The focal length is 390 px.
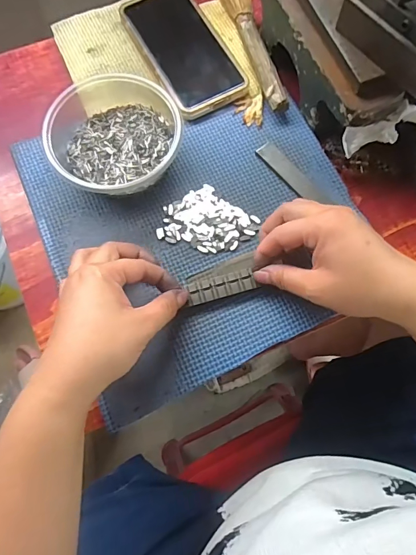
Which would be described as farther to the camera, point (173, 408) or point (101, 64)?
point (173, 408)

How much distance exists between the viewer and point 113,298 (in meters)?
0.267

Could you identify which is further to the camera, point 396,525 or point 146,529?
point 146,529

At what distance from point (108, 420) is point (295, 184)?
0.863 feet

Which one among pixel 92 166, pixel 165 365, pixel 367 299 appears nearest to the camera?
pixel 367 299

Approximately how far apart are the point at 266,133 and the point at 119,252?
0.188 metres

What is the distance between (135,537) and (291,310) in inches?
12.44

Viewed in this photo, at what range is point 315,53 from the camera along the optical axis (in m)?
0.334

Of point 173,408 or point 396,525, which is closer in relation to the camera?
point 396,525

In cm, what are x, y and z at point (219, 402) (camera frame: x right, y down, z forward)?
(3.2, 33.4, 103.8)

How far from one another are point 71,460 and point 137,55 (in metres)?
0.386

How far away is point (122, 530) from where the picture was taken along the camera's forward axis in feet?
1.407

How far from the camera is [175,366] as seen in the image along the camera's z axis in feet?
1.050

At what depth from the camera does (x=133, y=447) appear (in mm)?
1006

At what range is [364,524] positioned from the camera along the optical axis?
8.34 inches

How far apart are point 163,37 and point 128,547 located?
0.541m

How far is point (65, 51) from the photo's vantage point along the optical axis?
425mm

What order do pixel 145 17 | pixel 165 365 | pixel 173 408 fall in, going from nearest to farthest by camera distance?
1. pixel 165 365
2. pixel 145 17
3. pixel 173 408

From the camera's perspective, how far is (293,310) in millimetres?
329

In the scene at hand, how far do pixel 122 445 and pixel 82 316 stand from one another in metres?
0.875

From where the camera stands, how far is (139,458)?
573mm

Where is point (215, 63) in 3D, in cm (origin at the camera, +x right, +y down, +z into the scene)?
(0.8, -21.6, 40.1)

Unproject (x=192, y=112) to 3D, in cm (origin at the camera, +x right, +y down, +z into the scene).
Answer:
(-1.4, -16.1, 38.6)
